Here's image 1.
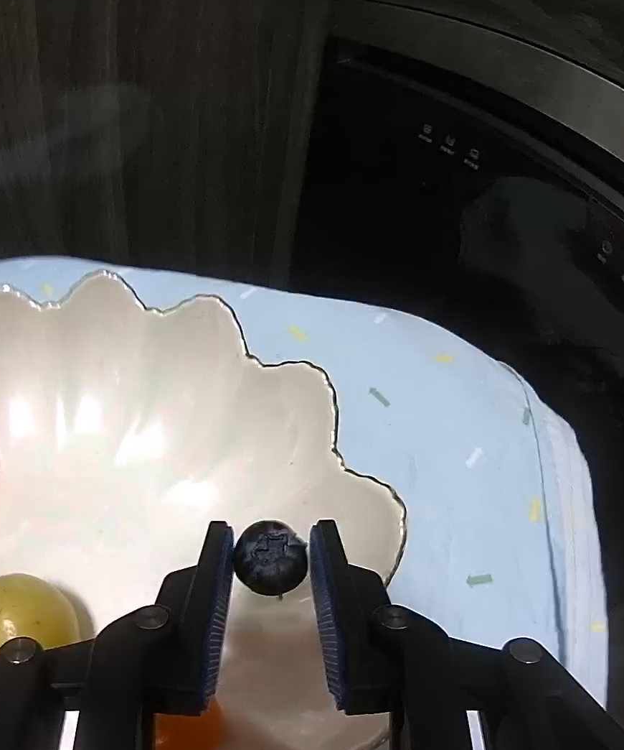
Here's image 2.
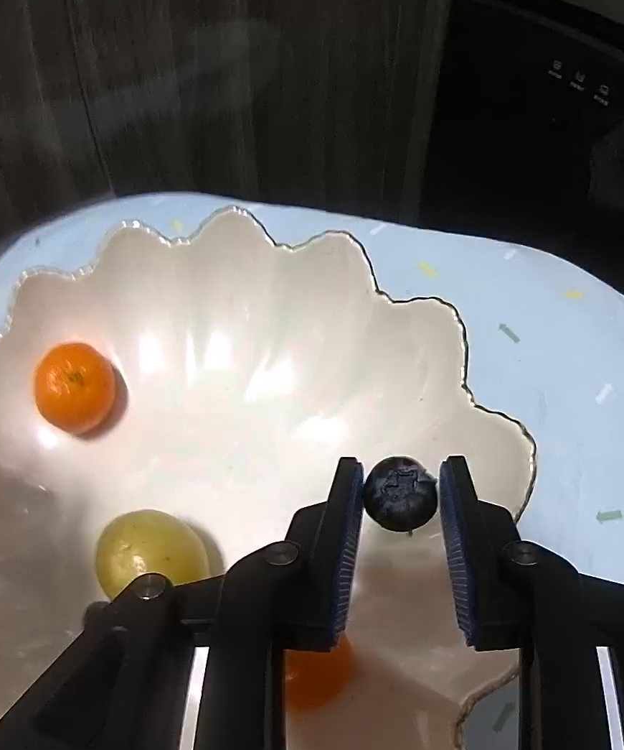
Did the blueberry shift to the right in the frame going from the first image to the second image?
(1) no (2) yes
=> 2
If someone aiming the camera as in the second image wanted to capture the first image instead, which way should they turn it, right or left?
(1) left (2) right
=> 2
